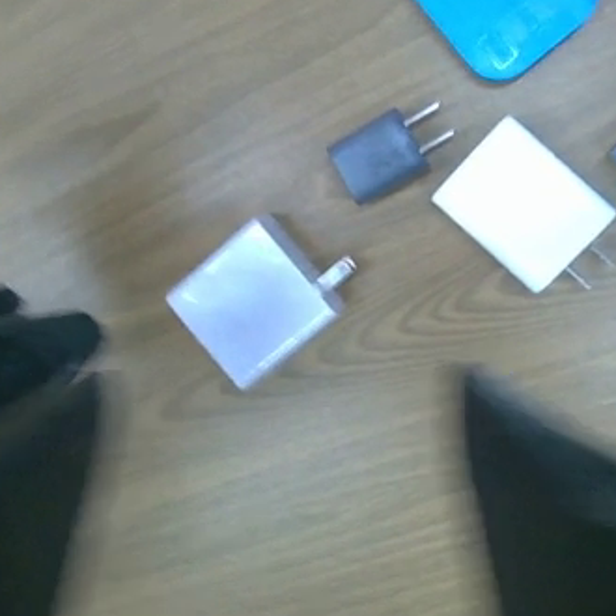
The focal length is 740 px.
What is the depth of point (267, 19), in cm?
32.3
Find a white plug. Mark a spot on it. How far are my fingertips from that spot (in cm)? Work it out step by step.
Where the fingertips would meet: pixel (278, 386), depth ~ 14.9 cm
White plug: pixel (514, 196), depth ~ 28.9 cm
Forward = object depth - fingertip depth = 28.9 - 14.9 = 14.0 cm
Right of the fingertips ~ 8.8 cm
Down from the fingertips ~ -5.6 cm
Straight-line distance = sqrt(forward**2 + right**2 + down**2) = sqrt(14.0**2 + 8.8**2 + (-5.6)**2) = 17.5 cm
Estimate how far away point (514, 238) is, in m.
0.292
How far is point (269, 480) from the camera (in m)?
0.355
